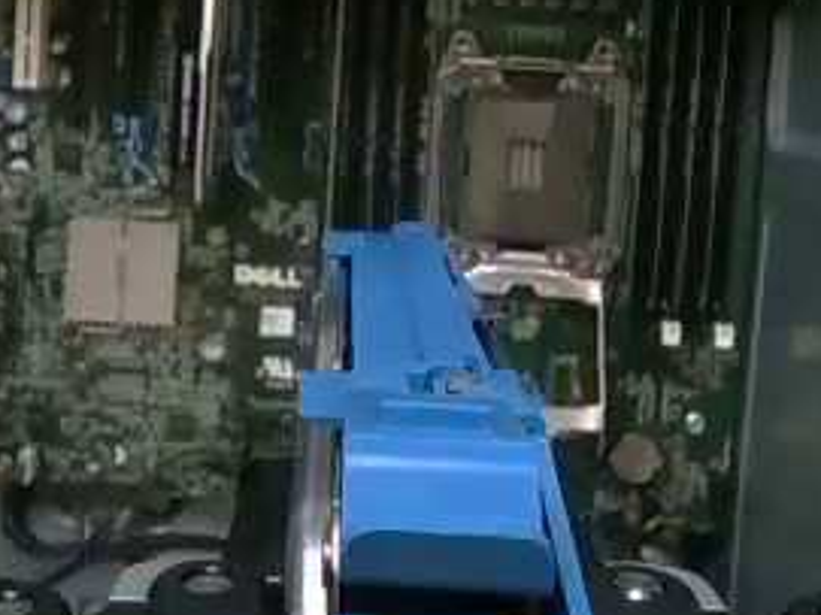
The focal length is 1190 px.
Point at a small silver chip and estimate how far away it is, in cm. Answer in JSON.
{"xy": [125, 262], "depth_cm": 47.5}
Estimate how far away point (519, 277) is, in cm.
46.9
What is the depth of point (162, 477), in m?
0.49
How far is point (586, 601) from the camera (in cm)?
10.0
